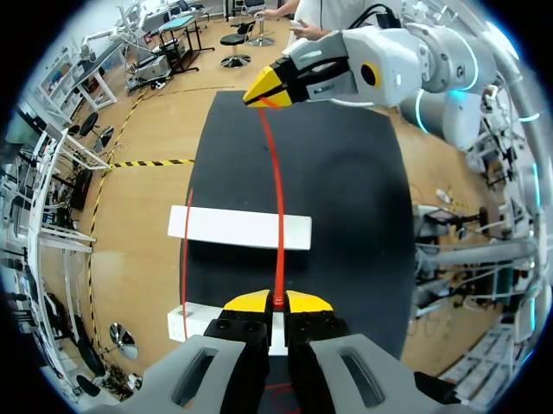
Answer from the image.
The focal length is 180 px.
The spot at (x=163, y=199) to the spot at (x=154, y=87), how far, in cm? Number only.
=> 158.5
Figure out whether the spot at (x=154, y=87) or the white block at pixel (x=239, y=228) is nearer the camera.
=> white block at pixel (x=239, y=228)
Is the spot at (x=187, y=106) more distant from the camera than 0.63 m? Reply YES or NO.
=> YES
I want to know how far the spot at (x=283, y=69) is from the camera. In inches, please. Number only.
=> 5.6
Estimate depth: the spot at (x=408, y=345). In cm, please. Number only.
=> 107.9
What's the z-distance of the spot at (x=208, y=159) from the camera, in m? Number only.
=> 0.465
